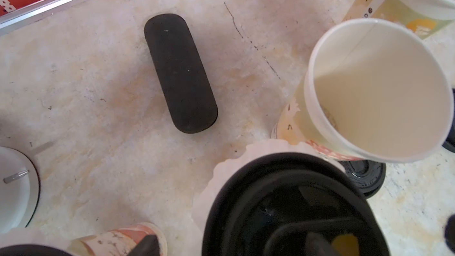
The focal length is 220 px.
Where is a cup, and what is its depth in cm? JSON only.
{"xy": [383, 82], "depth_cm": 17.5}
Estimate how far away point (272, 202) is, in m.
0.096
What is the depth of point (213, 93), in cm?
30.6
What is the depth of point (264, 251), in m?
0.090
